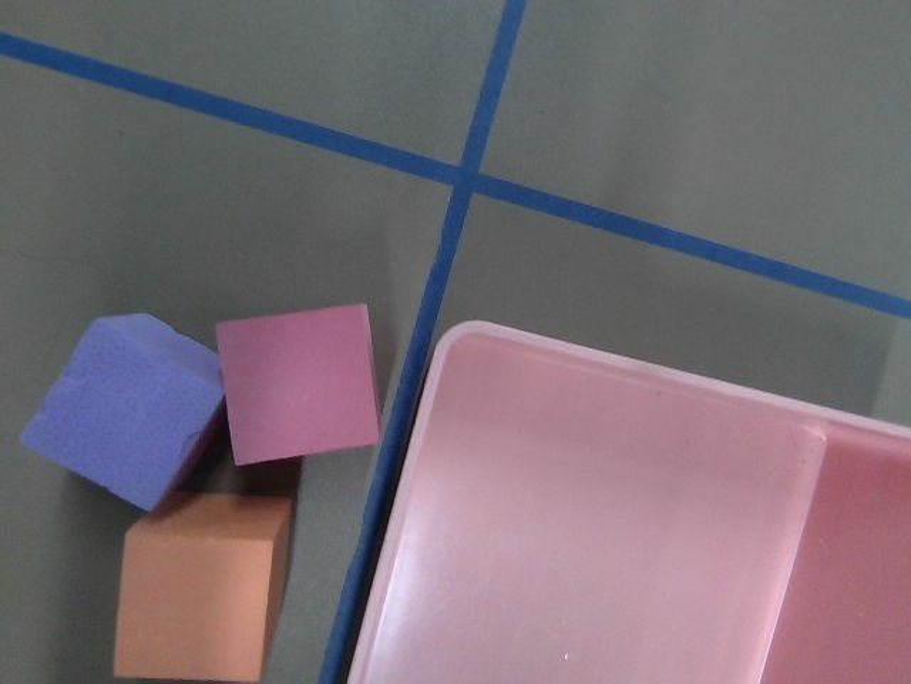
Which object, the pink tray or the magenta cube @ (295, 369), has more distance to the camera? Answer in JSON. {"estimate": "pink tray"}
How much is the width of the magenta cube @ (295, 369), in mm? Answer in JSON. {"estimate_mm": 59}
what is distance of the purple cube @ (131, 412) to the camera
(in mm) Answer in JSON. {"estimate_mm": 258}
